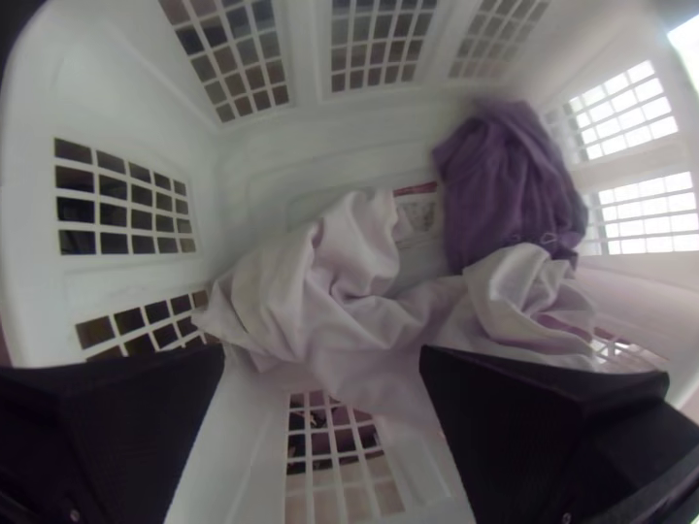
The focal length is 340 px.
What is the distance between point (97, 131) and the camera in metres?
0.168

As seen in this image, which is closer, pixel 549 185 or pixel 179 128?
pixel 179 128

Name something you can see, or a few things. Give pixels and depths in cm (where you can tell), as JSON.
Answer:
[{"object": "pale cloth", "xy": [335, 300]}, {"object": "white basket", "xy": [111, 78], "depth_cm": 16.5}]

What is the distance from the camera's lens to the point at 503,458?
2.48 inches

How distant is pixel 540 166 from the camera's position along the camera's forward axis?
34.2cm

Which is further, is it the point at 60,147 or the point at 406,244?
the point at 406,244

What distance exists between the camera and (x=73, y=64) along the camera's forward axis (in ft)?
0.417

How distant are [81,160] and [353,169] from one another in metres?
0.292

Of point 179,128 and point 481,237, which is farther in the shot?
point 481,237

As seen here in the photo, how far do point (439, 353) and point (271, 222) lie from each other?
1.010 feet

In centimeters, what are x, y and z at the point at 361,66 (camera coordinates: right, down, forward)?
(1.7, -21.0, 31.6)

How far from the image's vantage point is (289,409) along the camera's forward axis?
1.161 ft

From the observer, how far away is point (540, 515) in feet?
0.154

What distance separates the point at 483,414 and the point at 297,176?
347 millimetres

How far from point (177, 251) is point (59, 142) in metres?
0.160

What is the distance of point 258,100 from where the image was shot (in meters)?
0.323

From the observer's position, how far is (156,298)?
0.766ft

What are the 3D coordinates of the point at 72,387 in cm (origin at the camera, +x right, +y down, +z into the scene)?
(-4.6, 2.1, 3.9)
